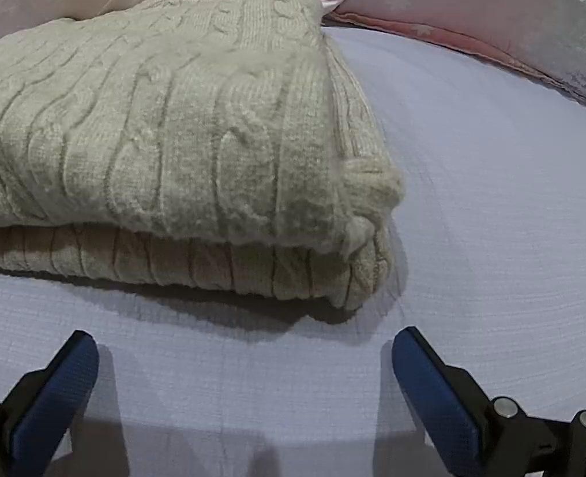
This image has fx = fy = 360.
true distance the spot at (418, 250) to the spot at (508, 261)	4.8 cm
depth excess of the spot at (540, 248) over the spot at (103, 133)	6.3 cm
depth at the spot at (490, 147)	18.9 cm
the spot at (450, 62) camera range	26.3 cm
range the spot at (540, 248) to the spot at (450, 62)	19.4 cm
